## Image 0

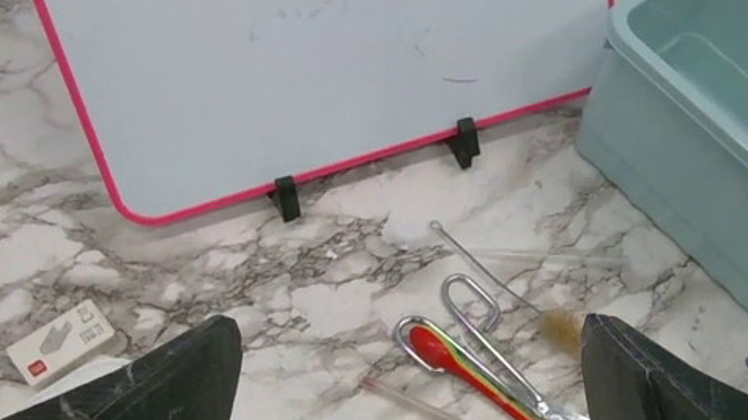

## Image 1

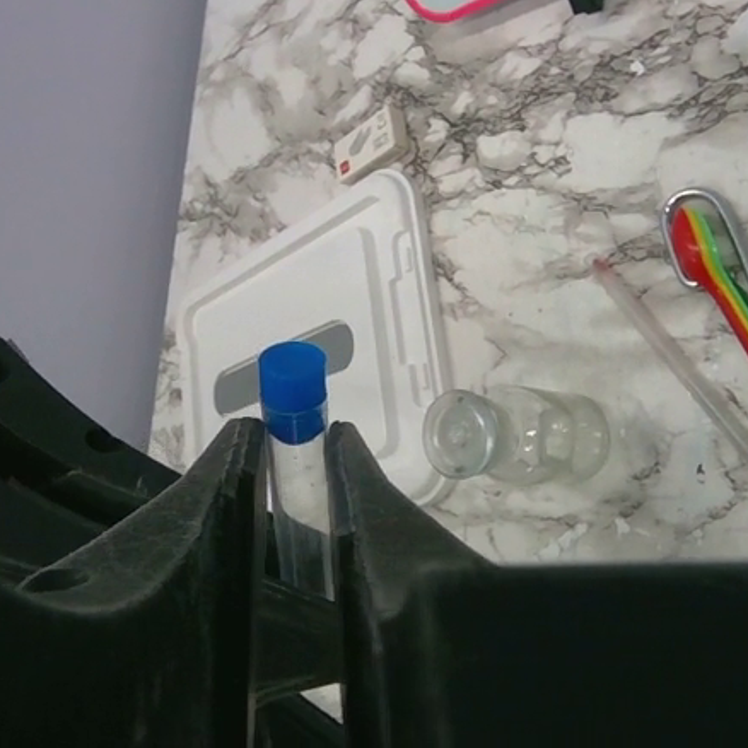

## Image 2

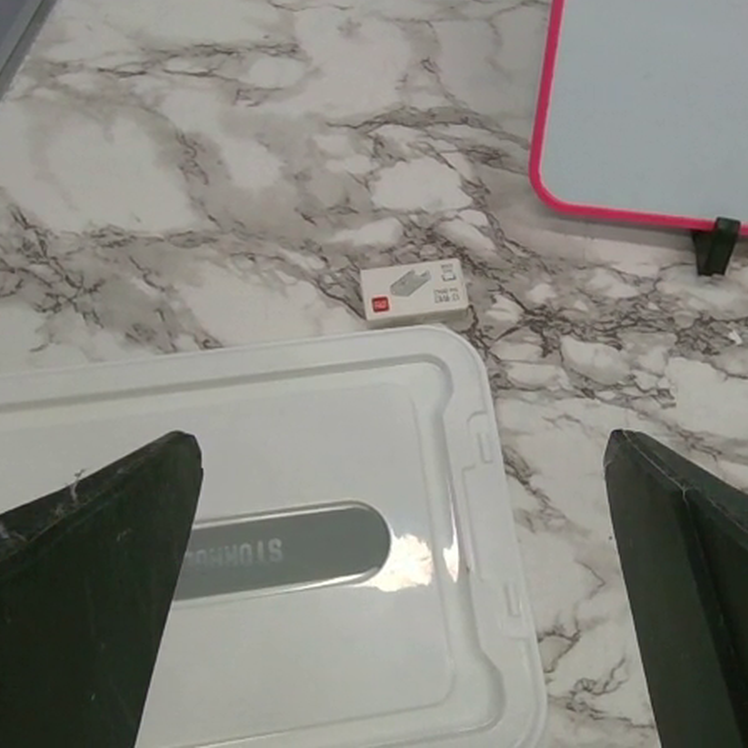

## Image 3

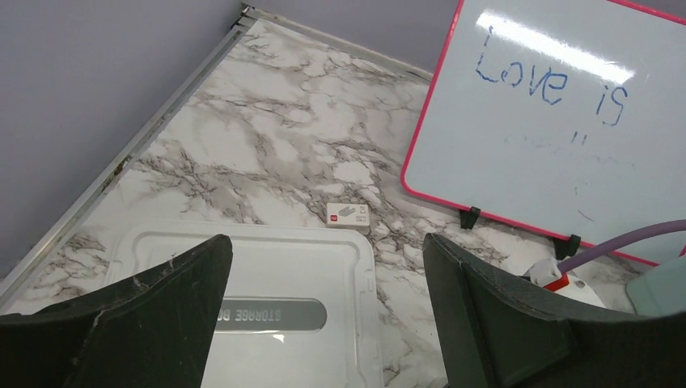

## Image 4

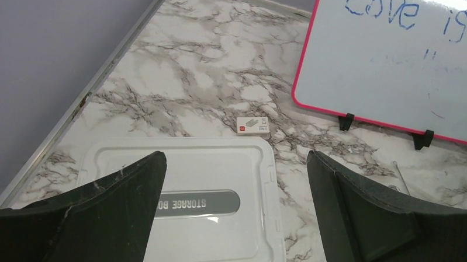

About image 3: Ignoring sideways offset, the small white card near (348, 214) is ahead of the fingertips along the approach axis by one hundred ninety-three millimetres.
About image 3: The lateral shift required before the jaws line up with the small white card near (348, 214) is eleven millimetres to the right.
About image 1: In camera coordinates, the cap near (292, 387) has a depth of one hundred thirty-six millimetres.
